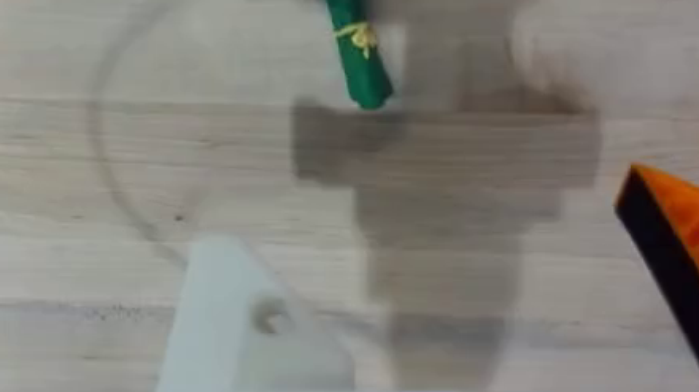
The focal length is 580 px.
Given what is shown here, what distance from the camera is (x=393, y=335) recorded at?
15.02 inches

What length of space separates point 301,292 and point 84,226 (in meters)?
0.148

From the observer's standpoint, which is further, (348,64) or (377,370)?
(377,370)

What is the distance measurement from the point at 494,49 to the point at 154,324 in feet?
0.930

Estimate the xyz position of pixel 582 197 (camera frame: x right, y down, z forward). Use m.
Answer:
(0.147, 0.001, 0.366)

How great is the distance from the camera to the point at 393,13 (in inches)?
14.10

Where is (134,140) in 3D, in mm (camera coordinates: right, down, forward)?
(-138, -36, 371)

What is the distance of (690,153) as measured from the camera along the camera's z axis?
361 millimetres

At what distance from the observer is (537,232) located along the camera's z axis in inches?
14.56

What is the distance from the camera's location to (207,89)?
367 mm

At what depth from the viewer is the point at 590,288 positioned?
14.69 inches

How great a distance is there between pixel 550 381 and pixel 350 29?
0.856ft

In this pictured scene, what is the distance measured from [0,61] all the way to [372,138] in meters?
0.243

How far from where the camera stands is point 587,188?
1.199ft

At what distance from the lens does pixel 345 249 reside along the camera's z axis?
1.233 feet
